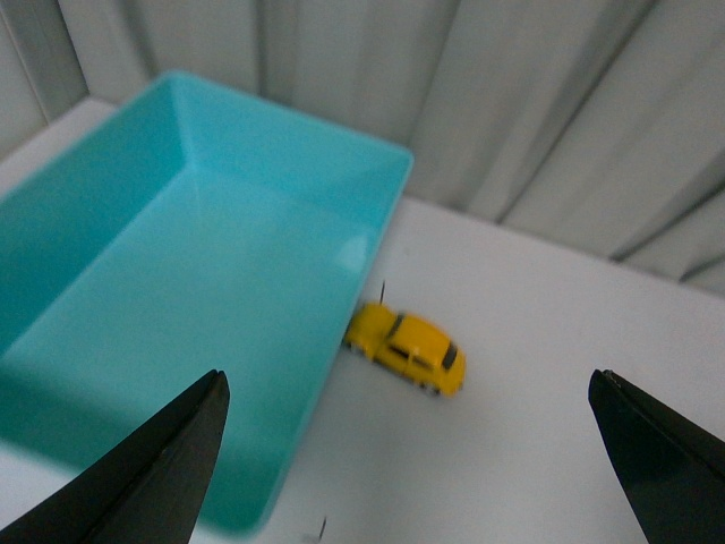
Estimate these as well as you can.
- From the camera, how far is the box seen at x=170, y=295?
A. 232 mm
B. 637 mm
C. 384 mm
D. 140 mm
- C
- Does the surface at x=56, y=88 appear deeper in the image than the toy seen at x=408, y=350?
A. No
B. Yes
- B
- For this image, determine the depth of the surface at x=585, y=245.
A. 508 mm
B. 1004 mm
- A
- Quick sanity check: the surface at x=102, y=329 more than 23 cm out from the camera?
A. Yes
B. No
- A
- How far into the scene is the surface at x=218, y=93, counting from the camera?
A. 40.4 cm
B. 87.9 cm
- A
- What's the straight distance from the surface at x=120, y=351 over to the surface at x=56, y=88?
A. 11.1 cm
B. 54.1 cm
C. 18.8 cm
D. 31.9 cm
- D
